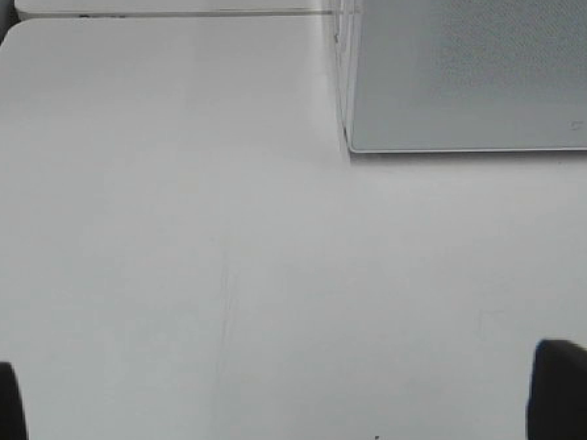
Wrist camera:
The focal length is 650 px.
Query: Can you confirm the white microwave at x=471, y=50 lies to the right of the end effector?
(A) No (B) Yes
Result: B
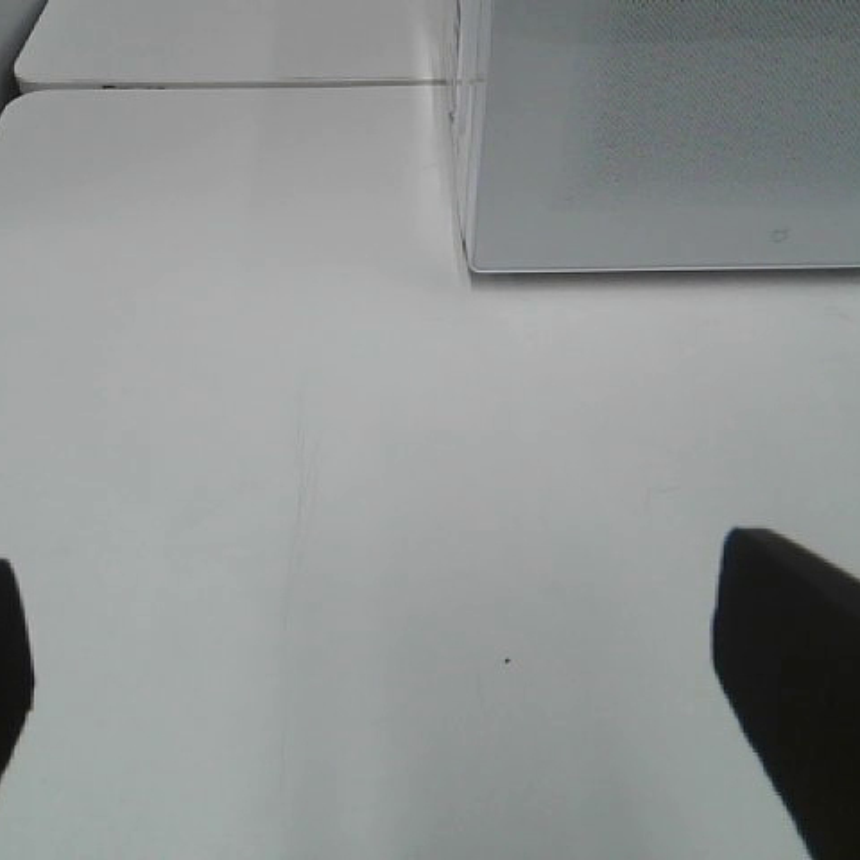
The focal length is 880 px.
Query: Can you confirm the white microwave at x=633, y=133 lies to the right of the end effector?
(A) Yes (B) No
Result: A
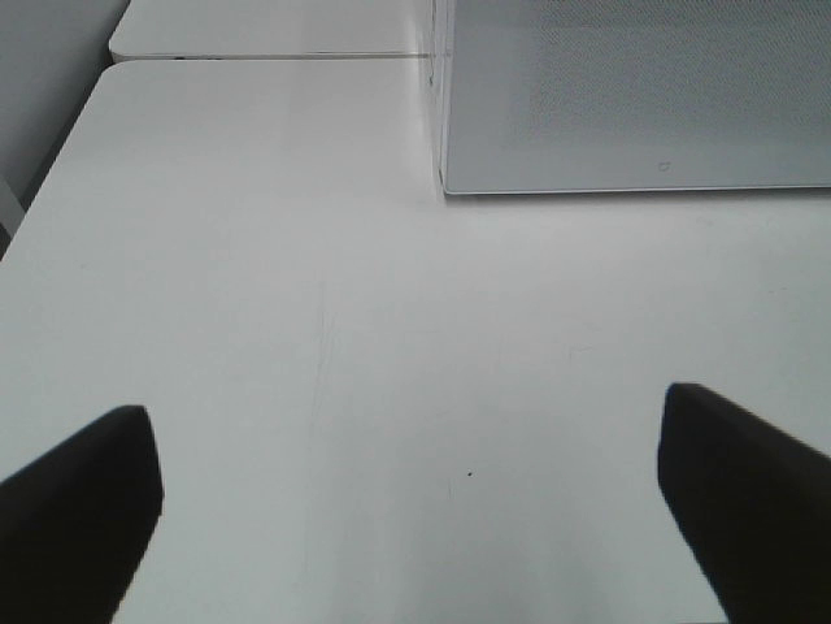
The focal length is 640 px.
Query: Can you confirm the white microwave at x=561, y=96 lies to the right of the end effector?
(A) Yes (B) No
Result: A
